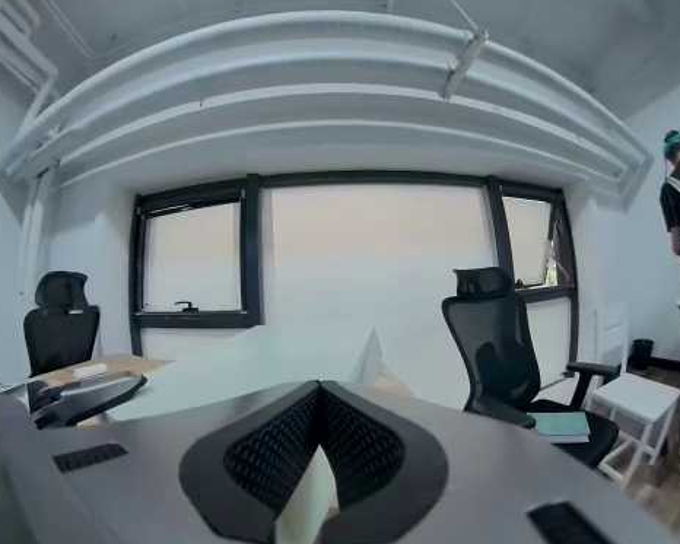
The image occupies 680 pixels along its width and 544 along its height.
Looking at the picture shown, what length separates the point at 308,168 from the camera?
4.198 feet

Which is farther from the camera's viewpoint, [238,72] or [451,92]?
[451,92]

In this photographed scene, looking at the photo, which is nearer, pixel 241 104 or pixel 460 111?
pixel 241 104

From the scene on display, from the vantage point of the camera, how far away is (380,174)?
4.439 feet

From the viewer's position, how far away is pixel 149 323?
115.4 centimetres

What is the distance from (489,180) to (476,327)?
1135 millimetres

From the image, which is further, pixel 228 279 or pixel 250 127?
pixel 228 279

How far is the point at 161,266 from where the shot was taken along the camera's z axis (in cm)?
122.7

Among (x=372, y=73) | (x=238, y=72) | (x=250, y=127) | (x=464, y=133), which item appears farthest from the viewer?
(x=464, y=133)

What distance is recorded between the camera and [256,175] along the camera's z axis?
1.260 meters

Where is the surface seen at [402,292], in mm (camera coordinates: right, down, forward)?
(382, 126, 1338)

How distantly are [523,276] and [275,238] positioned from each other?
183.7 centimetres

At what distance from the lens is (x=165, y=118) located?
85.6 cm

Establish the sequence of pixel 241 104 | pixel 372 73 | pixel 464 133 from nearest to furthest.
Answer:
pixel 372 73
pixel 241 104
pixel 464 133

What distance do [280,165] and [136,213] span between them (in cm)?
110.8

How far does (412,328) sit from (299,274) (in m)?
0.766

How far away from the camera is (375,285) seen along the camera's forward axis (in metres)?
1.330

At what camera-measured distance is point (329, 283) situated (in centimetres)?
131.2

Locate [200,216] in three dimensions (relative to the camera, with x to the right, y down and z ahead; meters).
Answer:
(-0.912, -0.367, 1.269)

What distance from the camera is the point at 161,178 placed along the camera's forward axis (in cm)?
110.2

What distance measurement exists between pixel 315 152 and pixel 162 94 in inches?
33.43

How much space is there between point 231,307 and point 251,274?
0.262 metres

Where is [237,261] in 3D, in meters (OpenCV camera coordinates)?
(-0.632, -0.063, 1.273)
